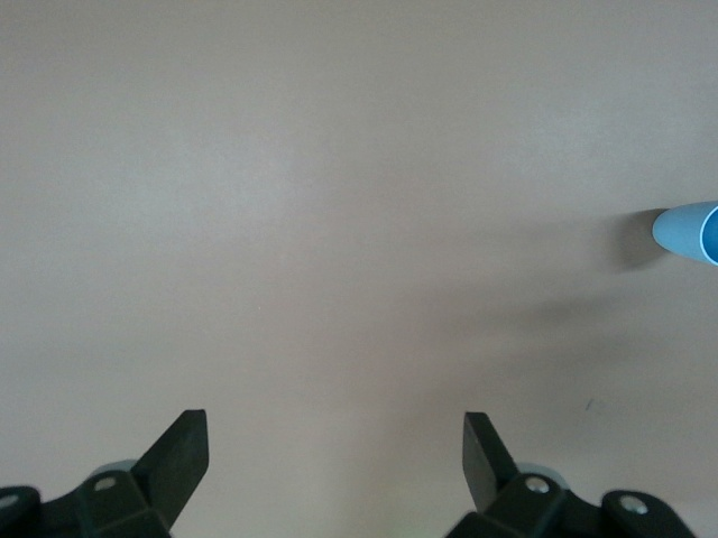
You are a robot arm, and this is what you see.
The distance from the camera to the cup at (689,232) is 19.7 inches.
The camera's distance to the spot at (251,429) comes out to 25.3 inches.
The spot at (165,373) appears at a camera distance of 24.8 inches.
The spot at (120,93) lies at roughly 22.3 inches from the camera.
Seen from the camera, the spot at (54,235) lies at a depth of 23.5 inches.
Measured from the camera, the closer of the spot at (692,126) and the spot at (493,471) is the spot at (493,471).
